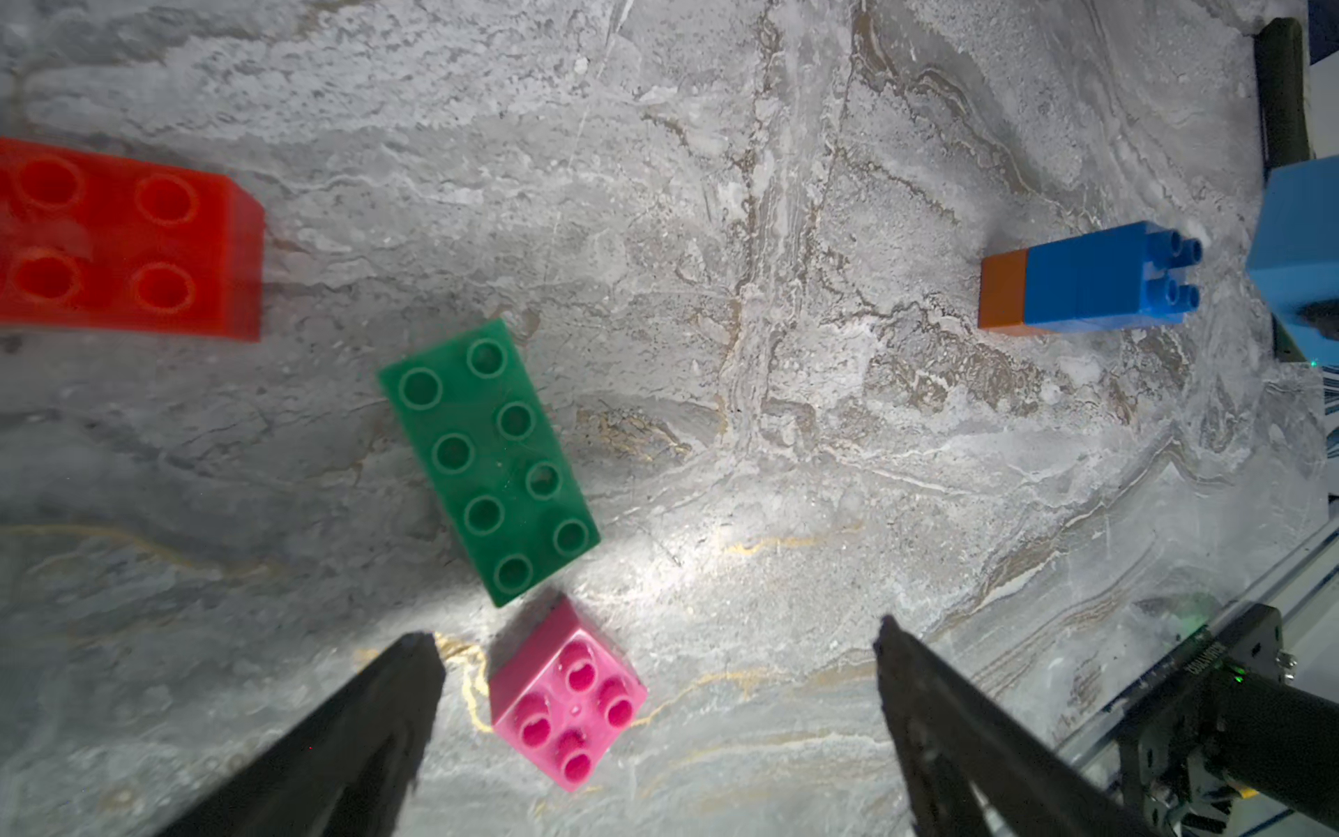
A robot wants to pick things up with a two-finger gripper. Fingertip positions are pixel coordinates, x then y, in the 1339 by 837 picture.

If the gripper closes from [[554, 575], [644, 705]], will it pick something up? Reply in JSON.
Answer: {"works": true}

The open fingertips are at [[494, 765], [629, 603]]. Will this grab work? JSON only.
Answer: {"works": true}

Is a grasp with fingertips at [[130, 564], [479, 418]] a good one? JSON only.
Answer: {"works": false, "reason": "finger_hits_object"}

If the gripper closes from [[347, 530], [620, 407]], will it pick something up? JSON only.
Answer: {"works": true}

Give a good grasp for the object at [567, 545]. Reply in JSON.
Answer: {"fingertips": [[398, 510], [582, 412]]}

